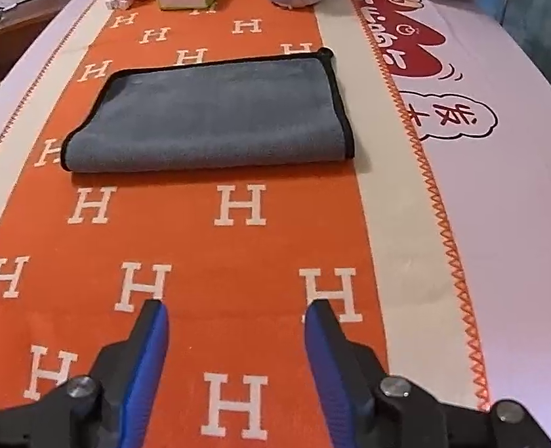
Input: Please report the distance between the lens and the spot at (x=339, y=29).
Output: Estimated at 53.7 cm.
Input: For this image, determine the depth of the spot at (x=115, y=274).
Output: It's roughly 31.7 cm from the lens.
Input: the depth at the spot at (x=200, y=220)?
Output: Looks like 34.6 cm.
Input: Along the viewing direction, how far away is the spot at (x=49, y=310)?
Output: It's 29.7 cm away.
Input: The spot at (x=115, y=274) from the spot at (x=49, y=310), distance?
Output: 6.7 cm or so.
